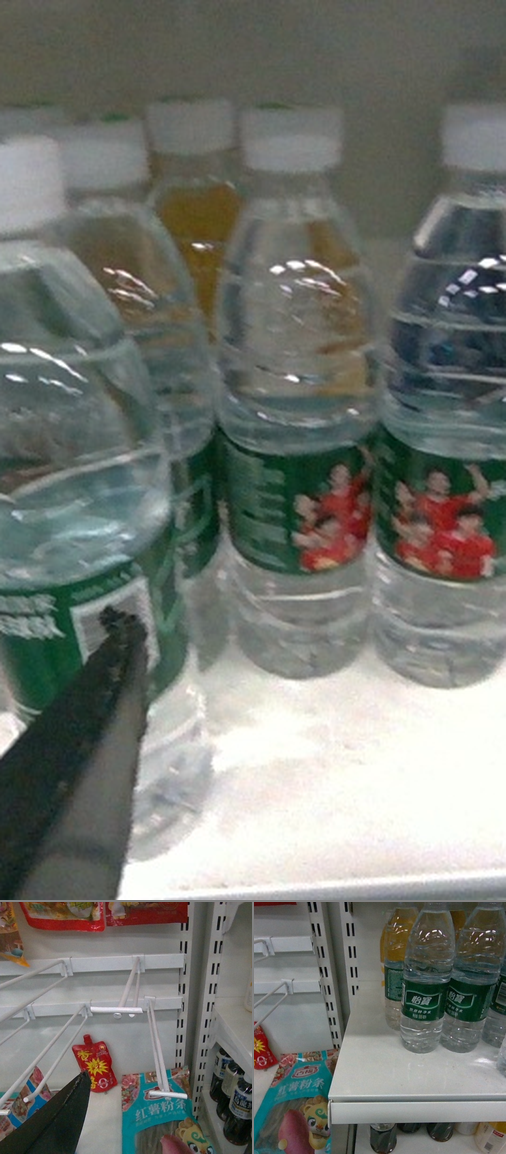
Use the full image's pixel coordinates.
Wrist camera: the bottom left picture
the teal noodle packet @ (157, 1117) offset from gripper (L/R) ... Left 0.006 meters.
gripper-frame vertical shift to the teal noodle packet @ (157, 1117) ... Down 0.345 meters.
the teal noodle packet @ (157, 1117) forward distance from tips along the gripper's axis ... 0.247 meters.
